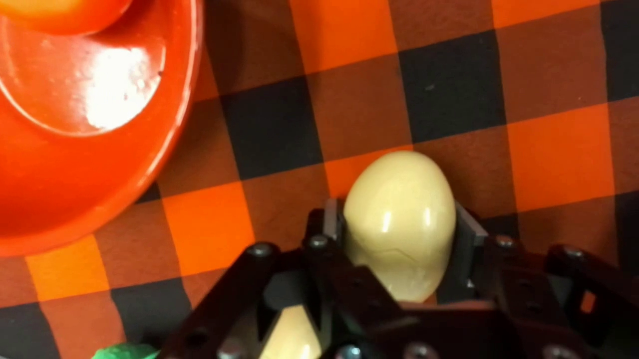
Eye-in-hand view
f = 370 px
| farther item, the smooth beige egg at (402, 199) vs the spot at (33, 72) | The spot at (33, 72) |
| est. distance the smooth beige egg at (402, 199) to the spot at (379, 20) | 7.5 centimeters |
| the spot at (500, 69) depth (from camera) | 15.1 centimeters |
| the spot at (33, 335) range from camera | 19.6 centimeters |
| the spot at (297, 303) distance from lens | 11.9 centimeters |
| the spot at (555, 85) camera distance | 15.0 centimeters |
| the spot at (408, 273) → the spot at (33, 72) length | 18.6 centimeters |
